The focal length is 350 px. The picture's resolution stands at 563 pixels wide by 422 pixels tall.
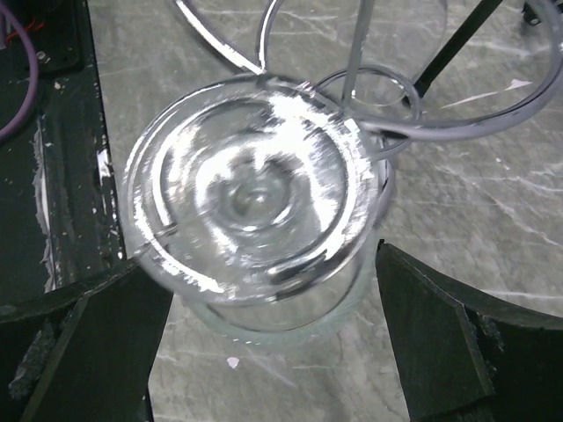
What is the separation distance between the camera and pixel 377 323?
29.2 cm

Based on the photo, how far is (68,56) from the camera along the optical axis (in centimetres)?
36.8

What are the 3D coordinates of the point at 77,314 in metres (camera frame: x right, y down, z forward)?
(-0.049, 0.025, 0.080)

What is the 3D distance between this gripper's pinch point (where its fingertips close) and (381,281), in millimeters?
45

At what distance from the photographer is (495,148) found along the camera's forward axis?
0.33 m

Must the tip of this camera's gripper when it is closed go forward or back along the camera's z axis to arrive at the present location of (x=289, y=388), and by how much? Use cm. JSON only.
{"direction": "forward", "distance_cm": 13.1}

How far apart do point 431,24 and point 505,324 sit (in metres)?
0.40

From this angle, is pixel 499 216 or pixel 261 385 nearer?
pixel 261 385

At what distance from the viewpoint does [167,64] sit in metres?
0.37

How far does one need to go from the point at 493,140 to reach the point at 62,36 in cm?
46.7

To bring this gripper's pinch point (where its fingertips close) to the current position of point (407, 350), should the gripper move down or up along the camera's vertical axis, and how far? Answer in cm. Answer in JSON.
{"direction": "down", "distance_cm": 2.6}

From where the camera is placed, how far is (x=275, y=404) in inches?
10.91

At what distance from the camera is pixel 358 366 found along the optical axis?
11.15 inches

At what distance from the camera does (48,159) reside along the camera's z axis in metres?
0.34

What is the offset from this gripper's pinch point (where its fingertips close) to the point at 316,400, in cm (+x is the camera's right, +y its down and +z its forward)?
(2.8, 13.6, 12.8)

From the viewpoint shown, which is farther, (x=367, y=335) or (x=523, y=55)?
(x=523, y=55)

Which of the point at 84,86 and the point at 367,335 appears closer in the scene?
the point at 367,335

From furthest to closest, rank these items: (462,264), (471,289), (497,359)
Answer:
1. (462,264)
2. (471,289)
3. (497,359)

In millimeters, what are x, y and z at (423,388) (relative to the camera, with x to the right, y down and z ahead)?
(38, 50, 96)

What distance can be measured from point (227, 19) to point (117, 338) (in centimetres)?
38.1

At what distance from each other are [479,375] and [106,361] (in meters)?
0.09

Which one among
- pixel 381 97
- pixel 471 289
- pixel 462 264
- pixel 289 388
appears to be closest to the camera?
pixel 471 289

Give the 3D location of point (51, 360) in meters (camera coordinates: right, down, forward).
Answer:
(-0.049, 0.032, 0.072)

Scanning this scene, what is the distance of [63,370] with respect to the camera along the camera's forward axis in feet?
0.25

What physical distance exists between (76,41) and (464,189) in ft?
1.42

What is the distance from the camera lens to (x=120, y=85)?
14.40 inches

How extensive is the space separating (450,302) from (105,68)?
0.41 metres
